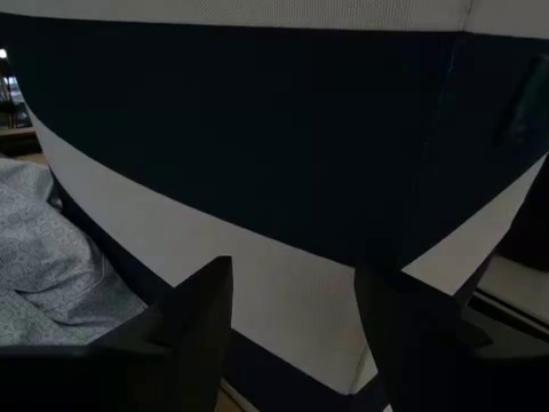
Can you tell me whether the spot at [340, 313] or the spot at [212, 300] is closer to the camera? The nearer one is the spot at [212, 300].
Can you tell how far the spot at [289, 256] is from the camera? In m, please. Somewhere near 0.137 m.
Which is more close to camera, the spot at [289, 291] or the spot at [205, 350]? The spot at [205, 350], it seems.
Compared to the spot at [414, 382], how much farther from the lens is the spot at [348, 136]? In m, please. by 0.032 m
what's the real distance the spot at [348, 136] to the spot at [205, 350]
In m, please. Estimated: 0.068 m.
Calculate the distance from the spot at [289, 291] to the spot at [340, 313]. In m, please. They're about 0.021 m apart.
